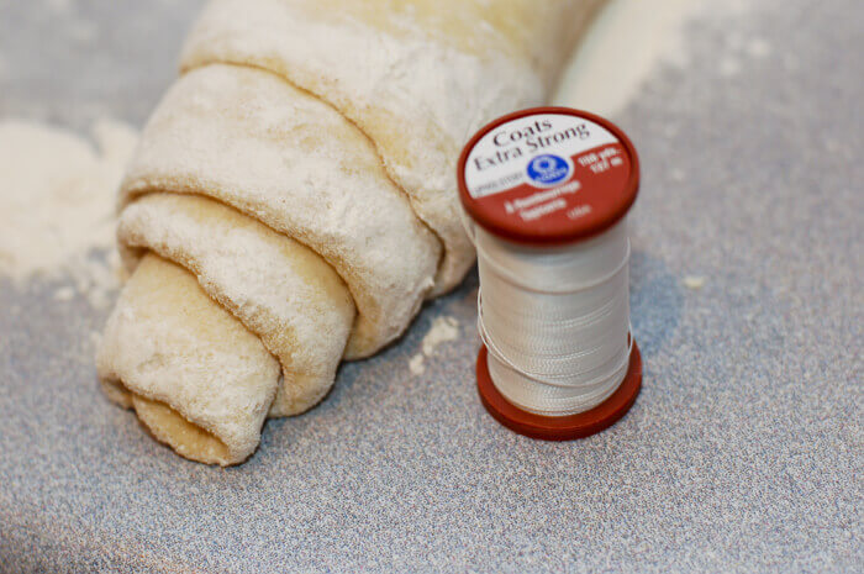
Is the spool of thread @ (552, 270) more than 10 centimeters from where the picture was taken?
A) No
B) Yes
B)
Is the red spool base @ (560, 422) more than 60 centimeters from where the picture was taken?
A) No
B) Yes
A)
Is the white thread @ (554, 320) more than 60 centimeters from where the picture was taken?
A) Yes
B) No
B)
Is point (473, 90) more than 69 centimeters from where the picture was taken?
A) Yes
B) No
B)
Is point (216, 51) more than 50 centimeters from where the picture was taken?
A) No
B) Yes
A)
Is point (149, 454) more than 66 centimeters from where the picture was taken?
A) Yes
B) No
B)
